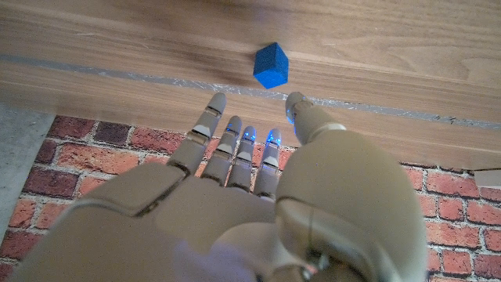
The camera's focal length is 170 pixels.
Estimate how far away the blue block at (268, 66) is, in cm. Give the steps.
Physical size ≈ 3.8 cm
Edges: (253, 73), (288, 59)
Size in the image = √((288 − 253)² + (73 − 59)²) = 38 px
Distance from the camera = focal length × physical size ÷ size in the image = 170 × 3.8 ÷ 38 = 17.0 cm
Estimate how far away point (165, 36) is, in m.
0.168
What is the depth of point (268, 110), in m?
0.302
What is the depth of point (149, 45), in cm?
18.2
